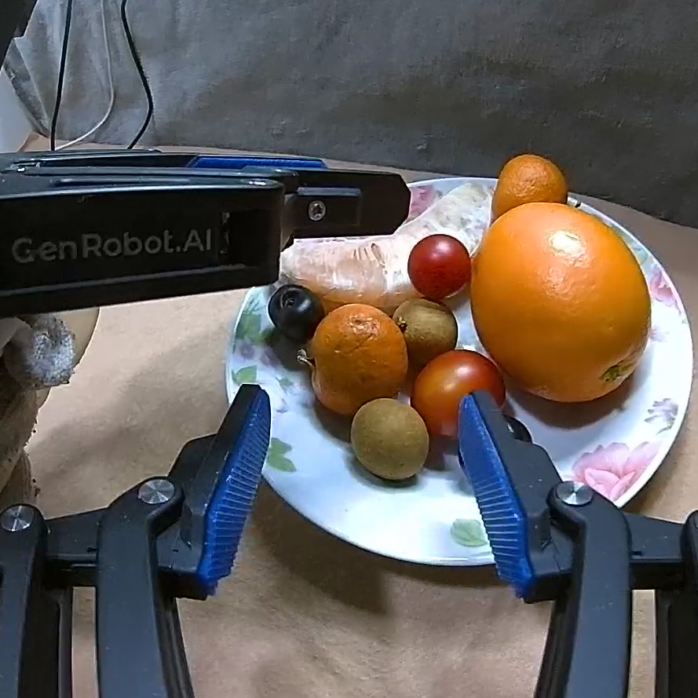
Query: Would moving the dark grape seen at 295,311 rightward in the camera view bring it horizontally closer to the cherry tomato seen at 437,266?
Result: yes
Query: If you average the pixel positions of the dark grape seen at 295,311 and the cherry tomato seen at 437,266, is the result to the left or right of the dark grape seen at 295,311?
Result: right
